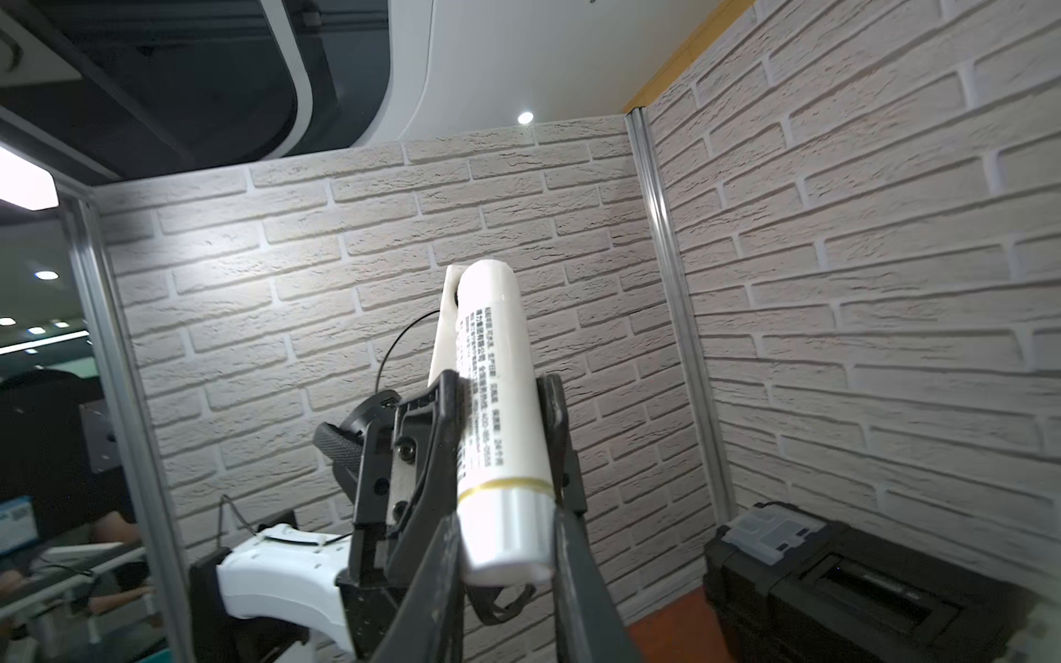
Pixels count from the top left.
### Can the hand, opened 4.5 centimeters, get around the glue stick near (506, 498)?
Yes

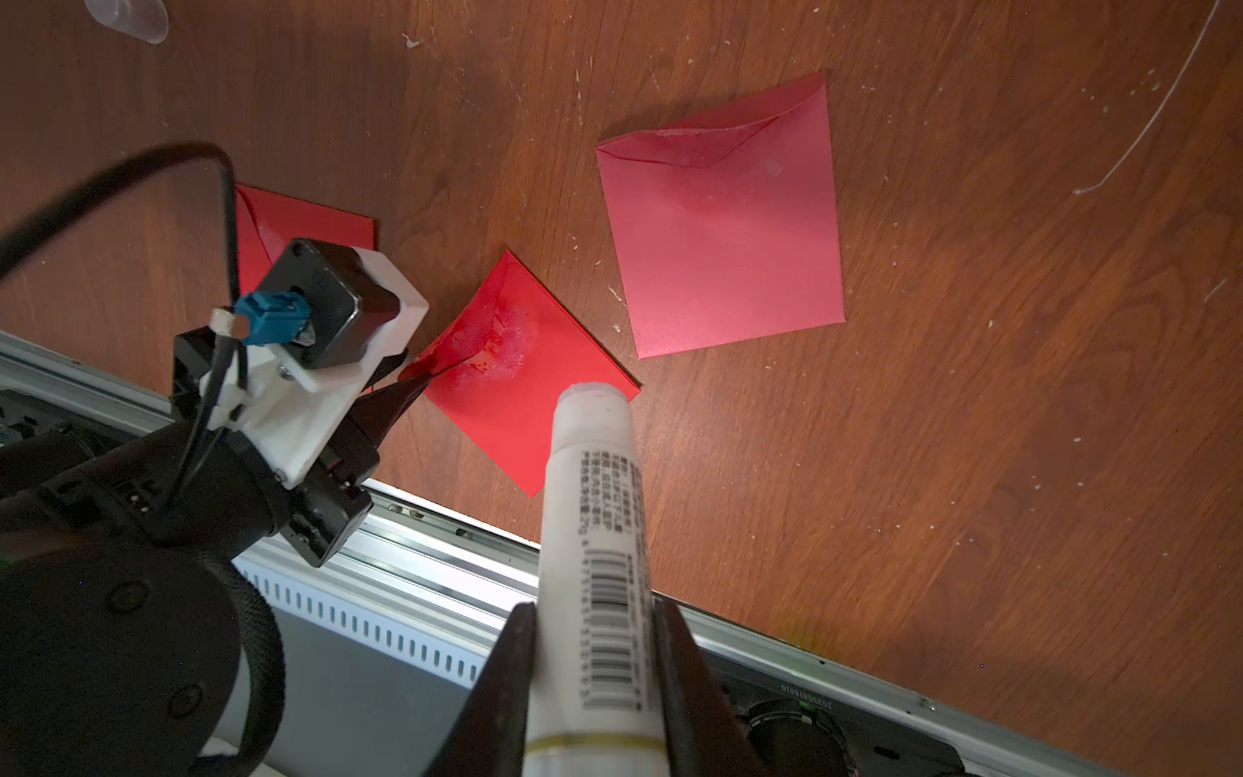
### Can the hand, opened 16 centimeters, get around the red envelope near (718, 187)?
Yes

